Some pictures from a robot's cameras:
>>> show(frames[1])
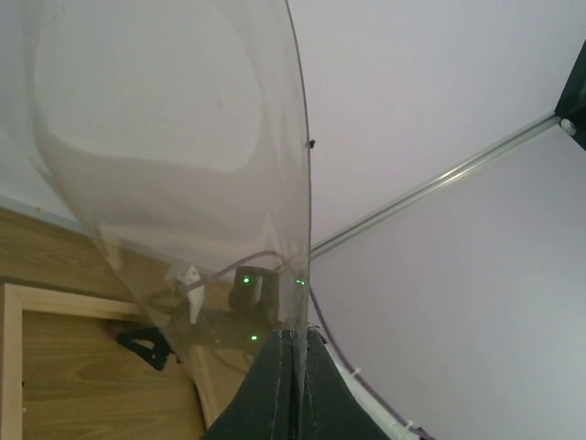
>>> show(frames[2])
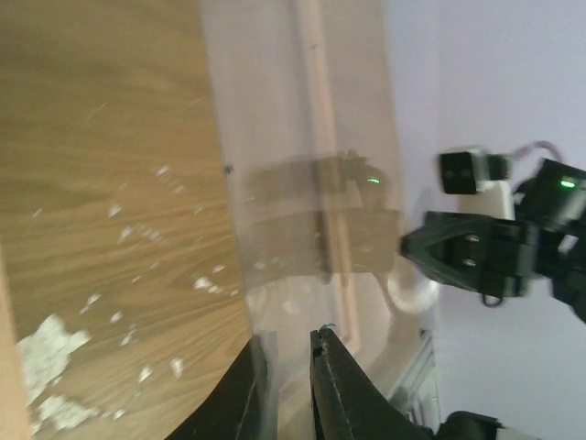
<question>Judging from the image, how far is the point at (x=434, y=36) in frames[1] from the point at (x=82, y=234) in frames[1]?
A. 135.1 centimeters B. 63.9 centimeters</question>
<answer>B</answer>
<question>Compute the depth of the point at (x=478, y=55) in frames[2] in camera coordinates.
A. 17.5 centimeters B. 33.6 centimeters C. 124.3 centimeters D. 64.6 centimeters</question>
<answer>D</answer>
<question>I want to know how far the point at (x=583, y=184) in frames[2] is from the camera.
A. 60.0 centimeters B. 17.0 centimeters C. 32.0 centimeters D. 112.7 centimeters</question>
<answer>C</answer>
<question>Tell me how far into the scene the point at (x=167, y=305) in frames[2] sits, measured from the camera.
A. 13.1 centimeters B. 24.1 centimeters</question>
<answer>B</answer>
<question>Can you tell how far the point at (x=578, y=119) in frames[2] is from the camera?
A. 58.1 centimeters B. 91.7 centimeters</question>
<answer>A</answer>
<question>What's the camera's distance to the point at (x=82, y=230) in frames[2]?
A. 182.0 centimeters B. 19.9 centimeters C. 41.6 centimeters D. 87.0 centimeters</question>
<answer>B</answer>
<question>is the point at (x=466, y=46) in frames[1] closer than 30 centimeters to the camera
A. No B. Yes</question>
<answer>A</answer>
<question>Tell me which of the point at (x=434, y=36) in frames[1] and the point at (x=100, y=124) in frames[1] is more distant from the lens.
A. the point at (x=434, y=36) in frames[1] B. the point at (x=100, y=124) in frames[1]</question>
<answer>A</answer>
